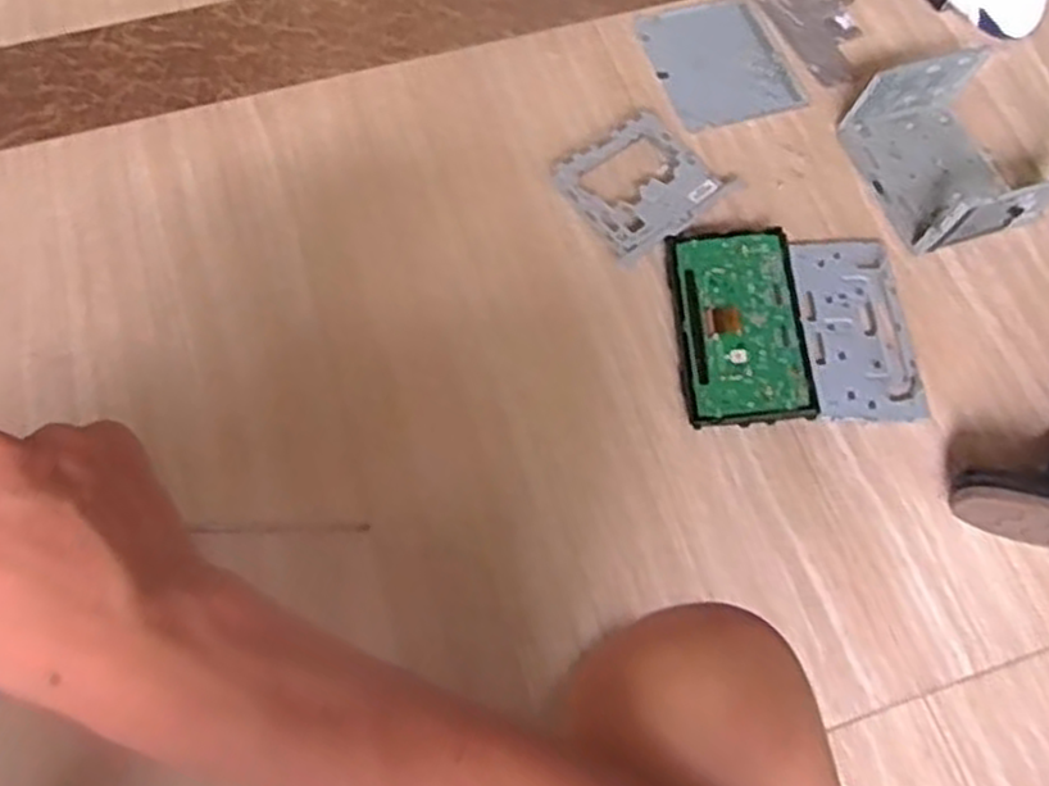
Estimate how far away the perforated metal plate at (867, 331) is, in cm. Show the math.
Opposite edges: (839, 240), (876, 422)
Real size ≈ 18.4 cm
Size in the image = √((876 - 839)² + (422 - 240)²) = 186 px
Focal length ≈ 910 px
Depth = focal length · real size / size in the image = 910 · 18.4 / 186 = 90.0 cm
